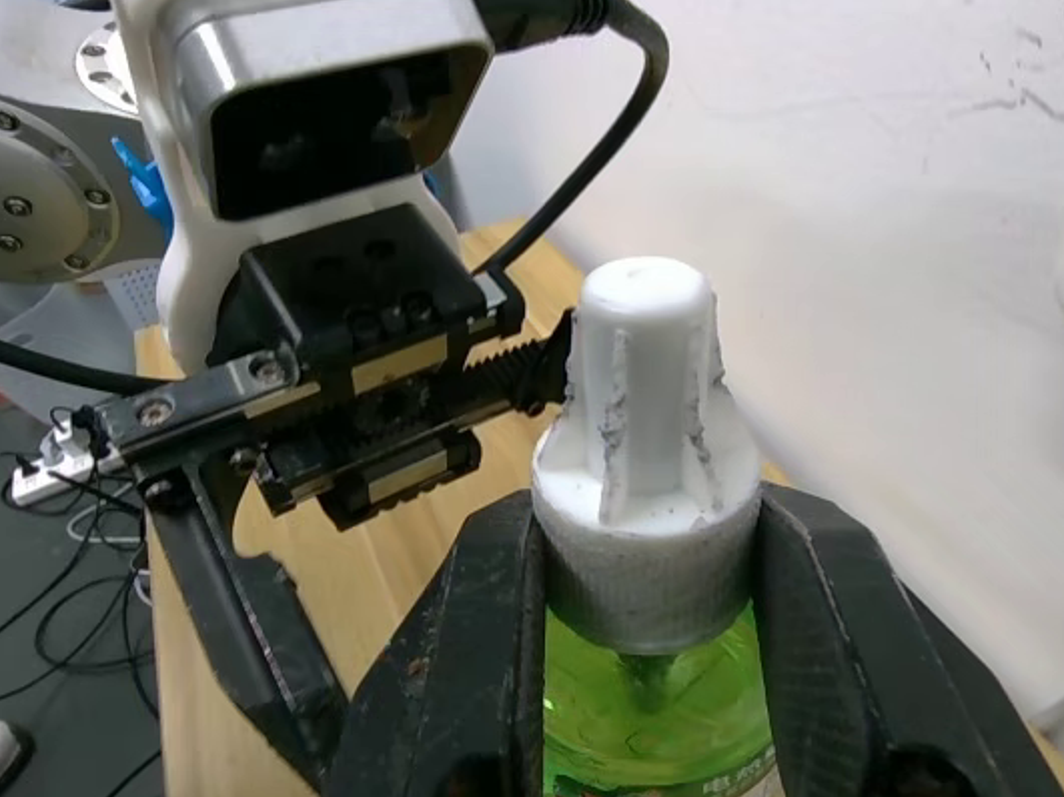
Query: I'm about to grab the white cap. How wide is it (cm)?
Result: 2.4 cm.
Query: Measure longest side of the white cap. (in cm)
Result: 4.4 cm.
